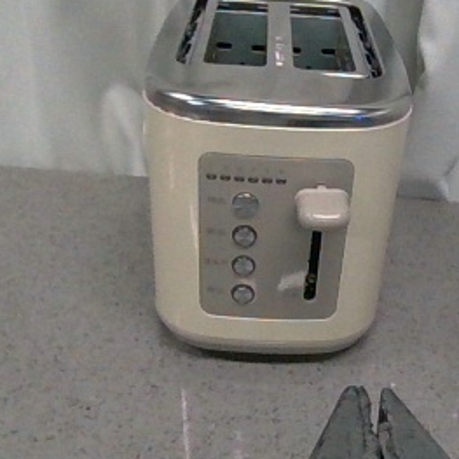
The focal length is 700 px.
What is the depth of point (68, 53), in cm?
61.2
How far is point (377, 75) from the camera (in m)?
0.424
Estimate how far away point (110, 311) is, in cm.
50.4
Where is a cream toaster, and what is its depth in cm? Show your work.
Location: (269, 100)
Endpoints: (149, 170), (398, 170)
Size in the image = 398 − 149 = 249 px
Physical size ≈ 14.1 cm
Distance from the camera = focal length × physical size ÷ size in the image = 700 × 14.1 ÷ 249 = 39.6 cm
